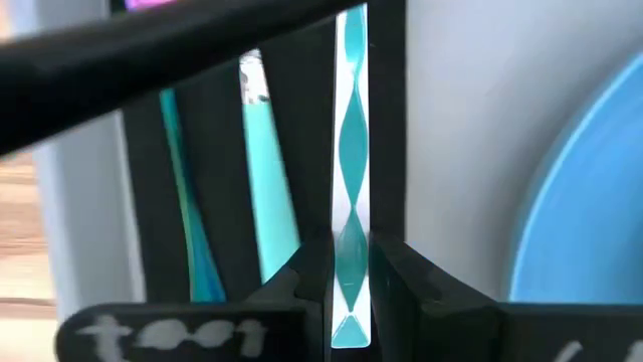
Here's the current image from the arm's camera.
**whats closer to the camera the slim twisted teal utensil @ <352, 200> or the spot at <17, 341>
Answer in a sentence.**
For the slim twisted teal utensil @ <352, 200> versus the spot at <17, 341>, closer to the camera is the slim twisted teal utensil @ <352, 200>.

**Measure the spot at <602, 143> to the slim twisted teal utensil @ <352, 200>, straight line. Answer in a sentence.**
The real-world distance between the spot at <602, 143> and the slim twisted teal utensil @ <352, 200> is approximately 5.0 in.

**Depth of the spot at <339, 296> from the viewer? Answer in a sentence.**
Looking through the camera, the spot at <339, 296> is about 4.1 in away.

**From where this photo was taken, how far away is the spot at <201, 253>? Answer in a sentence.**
The camera depth at the spot at <201, 253> is 5.8 in.

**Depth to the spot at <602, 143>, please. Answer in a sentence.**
The distance between the camera and the spot at <602, 143> comes out to 5.8 in.

